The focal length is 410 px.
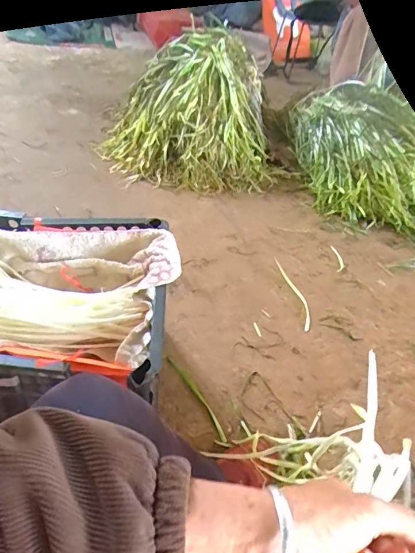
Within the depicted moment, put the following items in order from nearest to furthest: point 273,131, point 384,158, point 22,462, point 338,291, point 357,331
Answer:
point 22,462
point 357,331
point 338,291
point 384,158
point 273,131

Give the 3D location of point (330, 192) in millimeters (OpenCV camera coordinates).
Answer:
(408, -280, 1373)

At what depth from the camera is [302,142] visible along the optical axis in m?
1.579

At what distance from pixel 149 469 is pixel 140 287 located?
393 mm

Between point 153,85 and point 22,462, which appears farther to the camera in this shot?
point 153,85

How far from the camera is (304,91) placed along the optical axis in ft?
5.758

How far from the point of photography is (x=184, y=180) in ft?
4.574

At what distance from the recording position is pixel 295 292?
104.8cm

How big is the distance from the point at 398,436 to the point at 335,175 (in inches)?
34.18

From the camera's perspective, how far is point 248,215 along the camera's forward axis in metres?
1.308

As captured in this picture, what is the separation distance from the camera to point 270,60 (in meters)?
2.549

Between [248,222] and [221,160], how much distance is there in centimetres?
28.2

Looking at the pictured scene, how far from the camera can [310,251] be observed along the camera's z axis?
1.197 meters

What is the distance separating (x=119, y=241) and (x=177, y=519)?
1.721 ft

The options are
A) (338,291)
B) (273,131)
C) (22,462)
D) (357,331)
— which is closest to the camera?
(22,462)

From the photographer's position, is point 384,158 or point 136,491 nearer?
point 136,491

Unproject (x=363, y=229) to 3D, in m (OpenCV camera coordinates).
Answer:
(0.488, -0.148, 1.292)

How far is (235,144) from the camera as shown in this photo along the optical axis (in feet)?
4.734

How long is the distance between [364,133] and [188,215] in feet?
2.143

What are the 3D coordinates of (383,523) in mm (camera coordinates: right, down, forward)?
(111, 156, 261)

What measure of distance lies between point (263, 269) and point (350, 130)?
2.142 feet

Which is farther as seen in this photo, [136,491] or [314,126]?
[314,126]

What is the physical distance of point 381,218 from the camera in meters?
1.313
